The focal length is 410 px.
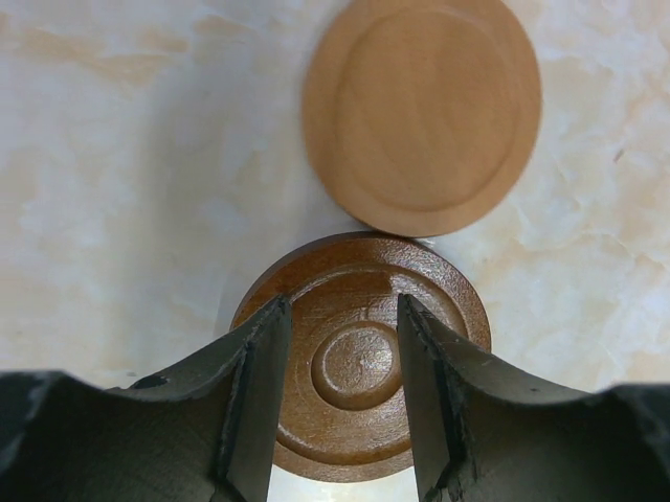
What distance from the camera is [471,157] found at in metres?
0.154

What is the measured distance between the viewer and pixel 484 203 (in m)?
0.159

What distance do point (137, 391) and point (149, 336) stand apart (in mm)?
100

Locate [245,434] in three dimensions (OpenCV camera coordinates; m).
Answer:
(-0.020, 0.039, 0.086)

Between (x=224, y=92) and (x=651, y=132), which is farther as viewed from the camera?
(x=651, y=132)

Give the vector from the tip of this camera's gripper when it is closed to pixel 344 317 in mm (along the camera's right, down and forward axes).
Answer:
(1, 6, 10)

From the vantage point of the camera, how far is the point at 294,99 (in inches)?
5.62

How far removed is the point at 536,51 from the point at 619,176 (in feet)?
0.215

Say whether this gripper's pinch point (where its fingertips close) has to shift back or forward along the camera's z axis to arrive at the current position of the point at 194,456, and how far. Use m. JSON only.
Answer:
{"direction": "back", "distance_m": 0.091}

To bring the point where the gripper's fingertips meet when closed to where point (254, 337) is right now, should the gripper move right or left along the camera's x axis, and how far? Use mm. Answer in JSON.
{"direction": "left", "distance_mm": 22}

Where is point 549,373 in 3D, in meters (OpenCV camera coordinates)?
(0.101, 0.059, 0.196)

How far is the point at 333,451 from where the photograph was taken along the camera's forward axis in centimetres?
17.5

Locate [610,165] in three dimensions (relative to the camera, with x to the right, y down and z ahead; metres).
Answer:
(0.114, -0.036, 0.171)

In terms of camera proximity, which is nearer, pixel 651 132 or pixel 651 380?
pixel 651 132

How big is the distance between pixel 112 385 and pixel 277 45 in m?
0.143

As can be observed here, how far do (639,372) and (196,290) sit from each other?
0.218m

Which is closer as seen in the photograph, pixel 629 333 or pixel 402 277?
pixel 402 277

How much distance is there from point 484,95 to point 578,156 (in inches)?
2.02

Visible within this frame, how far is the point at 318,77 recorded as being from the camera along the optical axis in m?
0.140

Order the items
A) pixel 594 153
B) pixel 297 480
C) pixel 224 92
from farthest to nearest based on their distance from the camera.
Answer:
1. pixel 297 480
2. pixel 594 153
3. pixel 224 92

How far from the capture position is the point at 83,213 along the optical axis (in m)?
0.142

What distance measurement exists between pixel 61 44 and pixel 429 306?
15.5 cm

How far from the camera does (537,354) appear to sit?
191mm

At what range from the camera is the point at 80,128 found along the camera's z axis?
0.440 ft

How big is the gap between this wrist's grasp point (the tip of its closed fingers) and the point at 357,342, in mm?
22

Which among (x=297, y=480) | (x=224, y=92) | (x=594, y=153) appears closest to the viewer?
(x=224, y=92)

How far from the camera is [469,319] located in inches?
6.59
